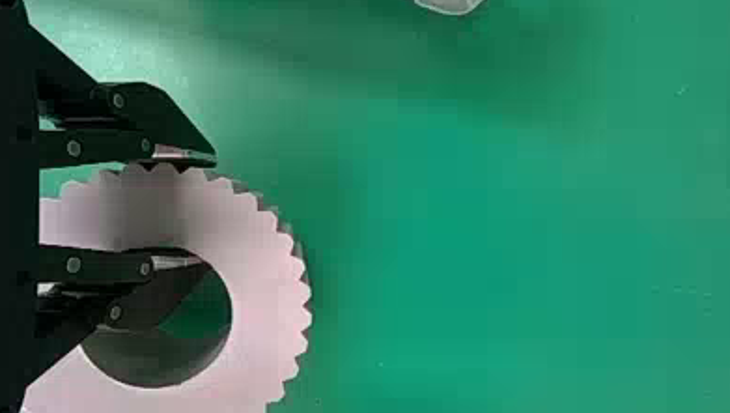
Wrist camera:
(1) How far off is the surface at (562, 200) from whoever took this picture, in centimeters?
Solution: I'd say 28 centimeters.
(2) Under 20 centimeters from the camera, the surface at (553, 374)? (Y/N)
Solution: N
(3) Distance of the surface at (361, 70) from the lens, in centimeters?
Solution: Estimated at 24 centimeters.
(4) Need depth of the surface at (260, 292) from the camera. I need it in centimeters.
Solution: I'd say 15 centimeters.
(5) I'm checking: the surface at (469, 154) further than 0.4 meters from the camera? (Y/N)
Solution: N
